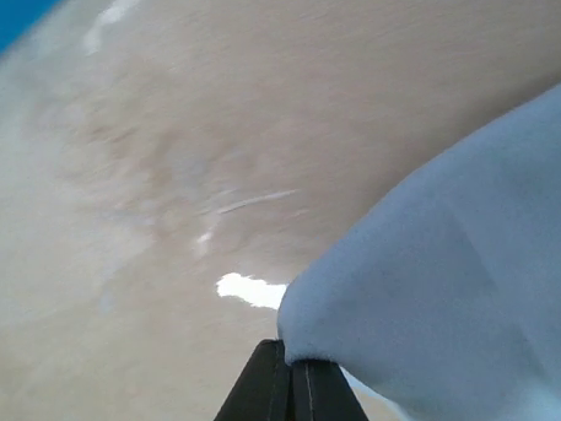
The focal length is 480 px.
What is the depth value of the light blue cloth @ x=512, y=311? 10.1 cm
What is the distance between the camera and the point at x=502, y=314? 10.2 cm
how far is it the light blue cloth @ x=512, y=311 to the point at x=485, y=264 1.1 cm
From this vantage point, how far off is the point at x=485, y=264? 10.2 cm
how far is it the point at x=150, y=264 to the point at x=475, y=47 11.0 cm
